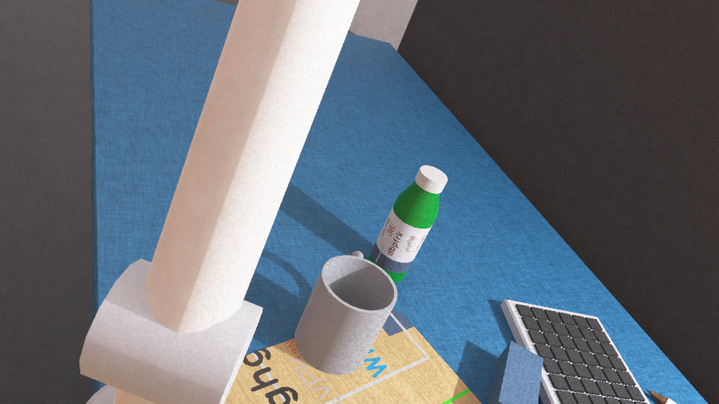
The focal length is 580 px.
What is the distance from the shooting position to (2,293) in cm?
146.6

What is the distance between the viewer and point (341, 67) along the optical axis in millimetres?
1104

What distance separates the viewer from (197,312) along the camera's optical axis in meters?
0.290

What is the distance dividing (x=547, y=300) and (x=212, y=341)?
51.9cm

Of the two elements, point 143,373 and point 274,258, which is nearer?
point 143,373

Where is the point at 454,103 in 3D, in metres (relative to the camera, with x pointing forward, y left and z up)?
(1.169, -0.193, 0.201)

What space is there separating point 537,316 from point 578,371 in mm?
74

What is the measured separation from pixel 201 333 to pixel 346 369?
0.737 feet

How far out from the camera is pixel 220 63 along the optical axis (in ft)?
0.882

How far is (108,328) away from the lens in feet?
0.942

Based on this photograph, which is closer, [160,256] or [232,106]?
[232,106]

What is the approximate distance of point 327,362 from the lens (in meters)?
0.486

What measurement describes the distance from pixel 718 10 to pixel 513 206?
36.4cm

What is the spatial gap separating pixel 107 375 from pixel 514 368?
37.3 centimetres

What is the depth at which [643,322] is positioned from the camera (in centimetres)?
77.1

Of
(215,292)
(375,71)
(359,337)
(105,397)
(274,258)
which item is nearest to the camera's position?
(215,292)

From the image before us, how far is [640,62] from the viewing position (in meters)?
0.803

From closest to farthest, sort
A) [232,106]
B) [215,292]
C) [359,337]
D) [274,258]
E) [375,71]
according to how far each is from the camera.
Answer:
[232,106] < [215,292] < [359,337] < [274,258] < [375,71]

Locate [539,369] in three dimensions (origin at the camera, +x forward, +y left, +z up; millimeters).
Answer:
(550, -172, -160)

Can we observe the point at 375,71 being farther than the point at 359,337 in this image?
Yes

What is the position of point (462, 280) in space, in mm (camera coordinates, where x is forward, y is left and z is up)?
(678, -121, -93)

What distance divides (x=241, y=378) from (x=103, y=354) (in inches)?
7.26

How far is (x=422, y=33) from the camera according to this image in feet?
4.236
